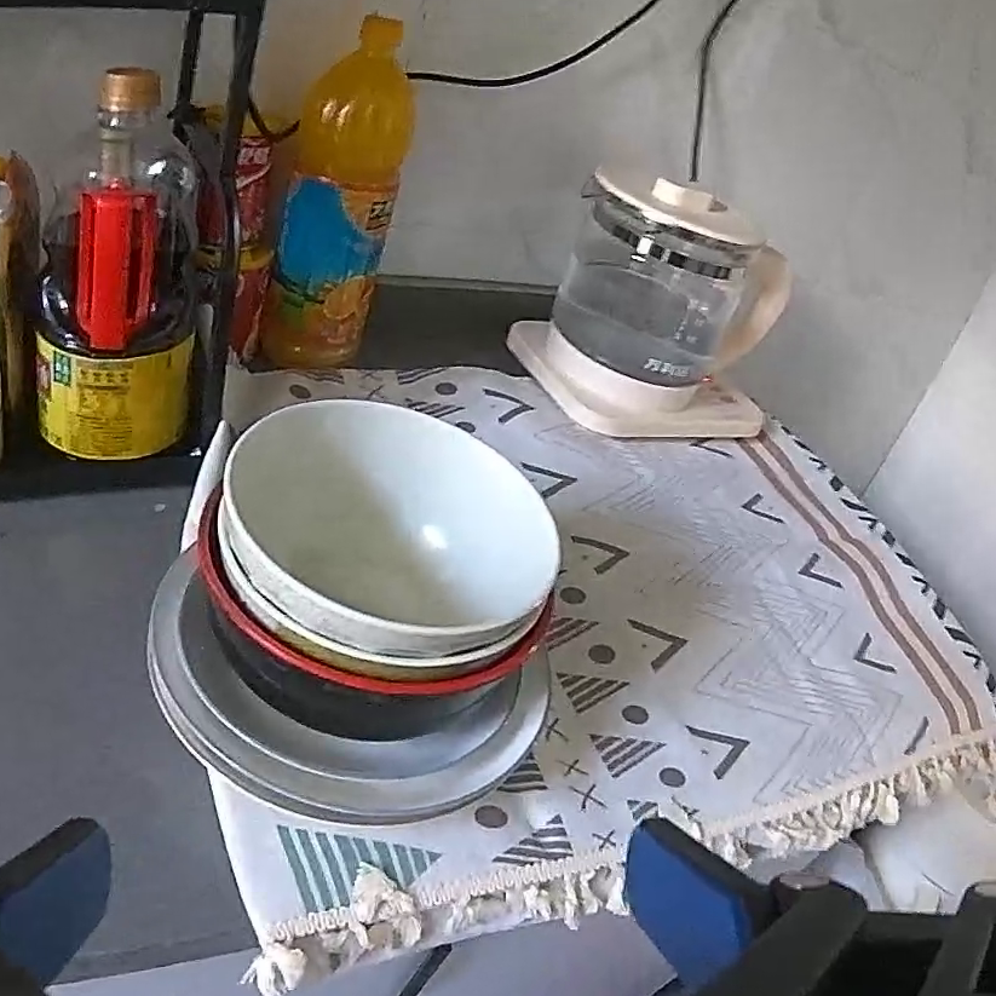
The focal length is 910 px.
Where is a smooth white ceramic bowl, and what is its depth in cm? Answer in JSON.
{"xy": [380, 525], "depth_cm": 46.9}
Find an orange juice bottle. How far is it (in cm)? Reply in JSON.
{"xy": [360, 116], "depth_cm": 56.5}
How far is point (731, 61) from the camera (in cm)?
69.2
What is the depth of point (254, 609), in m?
0.379
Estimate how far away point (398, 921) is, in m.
0.418
